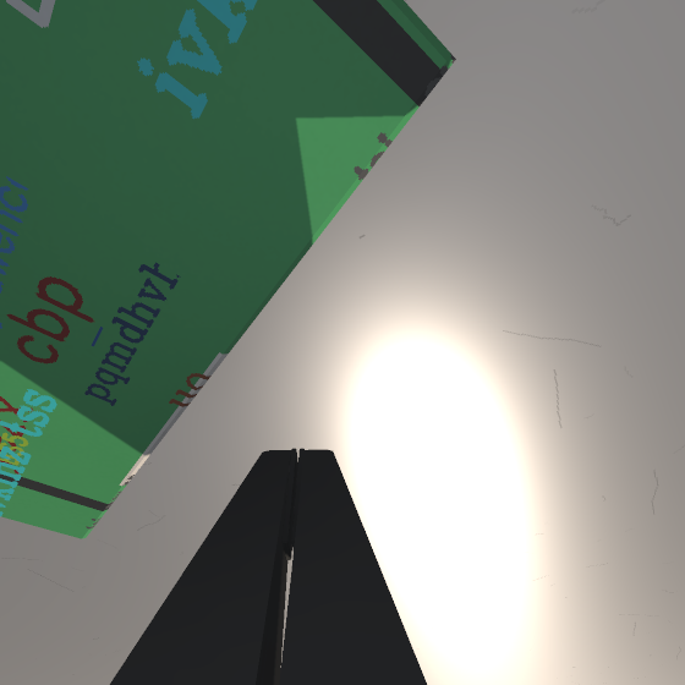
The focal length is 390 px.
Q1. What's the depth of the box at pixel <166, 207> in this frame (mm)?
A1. The depth of the box at pixel <166, 207> is 47 millimetres.

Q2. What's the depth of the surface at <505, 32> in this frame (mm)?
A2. The depth of the surface at <505, 32> is 84 millimetres.

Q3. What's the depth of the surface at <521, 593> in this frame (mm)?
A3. The depth of the surface at <521, 593> is 265 millimetres.

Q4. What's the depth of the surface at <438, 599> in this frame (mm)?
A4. The depth of the surface at <438, 599> is 268 millimetres.

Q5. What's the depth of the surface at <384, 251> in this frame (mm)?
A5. The depth of the surface at <384, 251> is 113 millimetres.

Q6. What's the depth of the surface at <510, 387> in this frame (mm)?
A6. The depth of the surface at <510, 387> is 148 millimetres.

